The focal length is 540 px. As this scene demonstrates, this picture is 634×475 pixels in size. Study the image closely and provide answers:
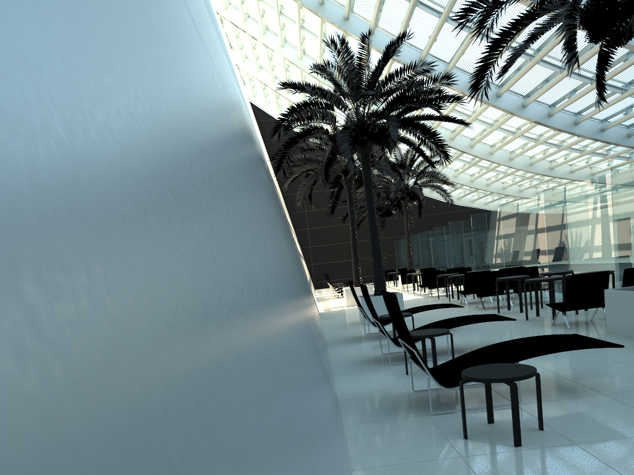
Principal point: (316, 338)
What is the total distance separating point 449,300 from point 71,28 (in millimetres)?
16115

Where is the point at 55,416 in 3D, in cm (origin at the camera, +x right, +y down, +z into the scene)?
(-18, 5, 37)

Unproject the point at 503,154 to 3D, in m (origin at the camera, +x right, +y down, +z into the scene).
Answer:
(8.46, -8.35, 24.54)

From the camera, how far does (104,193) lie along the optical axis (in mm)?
636

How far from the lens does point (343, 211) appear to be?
3720 centimetres

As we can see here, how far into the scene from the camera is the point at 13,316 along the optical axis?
365 millimetres

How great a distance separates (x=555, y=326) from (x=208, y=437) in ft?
31.2

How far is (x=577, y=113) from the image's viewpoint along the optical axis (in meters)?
18.6

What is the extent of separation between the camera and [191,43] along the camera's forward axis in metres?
2.81

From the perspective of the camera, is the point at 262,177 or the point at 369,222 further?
the point at 369,222

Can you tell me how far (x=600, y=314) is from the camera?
10060 mm

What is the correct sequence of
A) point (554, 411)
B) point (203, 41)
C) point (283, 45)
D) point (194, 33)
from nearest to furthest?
point (194, 33), point (203, 41), point (554, 411), point (283, 45)

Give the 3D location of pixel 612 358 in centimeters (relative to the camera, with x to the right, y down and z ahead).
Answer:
(350, 24, 640)

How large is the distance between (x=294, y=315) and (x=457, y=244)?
1871cm

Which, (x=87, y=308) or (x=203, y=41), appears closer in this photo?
(x=87, y=308)

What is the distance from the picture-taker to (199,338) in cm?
84

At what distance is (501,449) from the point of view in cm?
393

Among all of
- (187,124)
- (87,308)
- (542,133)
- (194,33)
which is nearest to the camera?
(87,308)

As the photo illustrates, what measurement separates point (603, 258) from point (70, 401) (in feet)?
41.0

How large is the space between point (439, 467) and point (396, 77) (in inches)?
446

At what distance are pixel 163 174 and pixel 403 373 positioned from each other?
6.14 metres

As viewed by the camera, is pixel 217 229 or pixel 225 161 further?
pixel 225 161

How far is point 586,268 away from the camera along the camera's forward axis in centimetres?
1195
